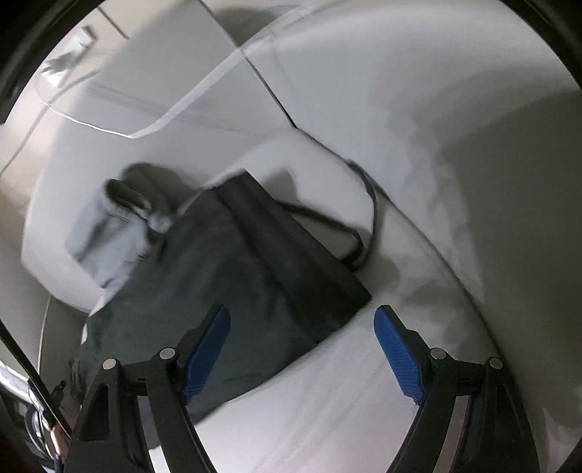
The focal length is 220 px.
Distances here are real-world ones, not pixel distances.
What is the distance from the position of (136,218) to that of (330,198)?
0.404 m

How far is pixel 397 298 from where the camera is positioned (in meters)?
0.186

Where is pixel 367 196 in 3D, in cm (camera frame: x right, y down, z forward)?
(8.1, -6.2, 25.7)

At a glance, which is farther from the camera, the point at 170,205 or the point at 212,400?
the point at 170,205

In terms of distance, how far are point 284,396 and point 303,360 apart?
0.043 m

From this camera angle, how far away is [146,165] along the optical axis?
402 millimetres

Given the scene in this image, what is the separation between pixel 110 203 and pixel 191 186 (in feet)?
0.665

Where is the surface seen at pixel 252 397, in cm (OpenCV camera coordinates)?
(-5.0, 15.9, 19.9)

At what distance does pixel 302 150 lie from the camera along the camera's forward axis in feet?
1.213

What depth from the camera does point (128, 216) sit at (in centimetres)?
37.8

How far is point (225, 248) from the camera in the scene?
0.897 feet

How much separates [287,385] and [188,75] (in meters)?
0.545

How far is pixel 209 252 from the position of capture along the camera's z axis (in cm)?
28.6

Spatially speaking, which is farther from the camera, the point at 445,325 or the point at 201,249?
the point at 201,249

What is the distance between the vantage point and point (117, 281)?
44.6cm

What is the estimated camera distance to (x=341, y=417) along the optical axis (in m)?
0.157

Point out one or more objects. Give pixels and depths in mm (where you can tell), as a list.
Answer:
- light grey garment [106,237]: 397 mm
- black cable [326,220]

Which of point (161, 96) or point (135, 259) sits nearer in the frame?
point (161, 96)
